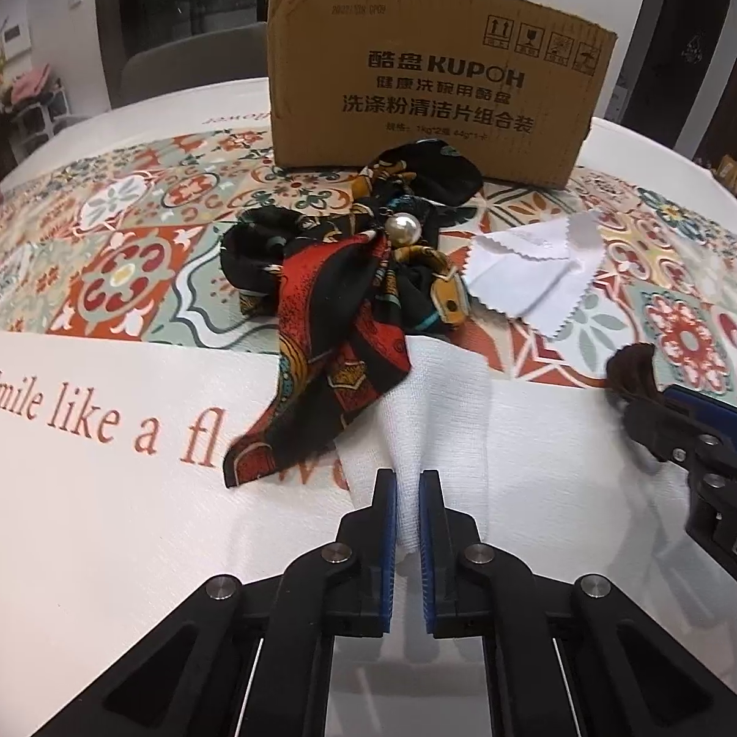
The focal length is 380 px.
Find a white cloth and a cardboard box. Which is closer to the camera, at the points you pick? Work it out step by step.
White cloth: pixel (433, 421), depth ≈ 13.5 cm
Cardboard box: pixel (375, 65), depth ≈ 17.4 cm
Comparison: 13.5 < 17.4
Answer: white cloth
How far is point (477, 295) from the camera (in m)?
0.180
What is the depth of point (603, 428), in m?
0.156
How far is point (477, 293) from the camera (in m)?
0.181
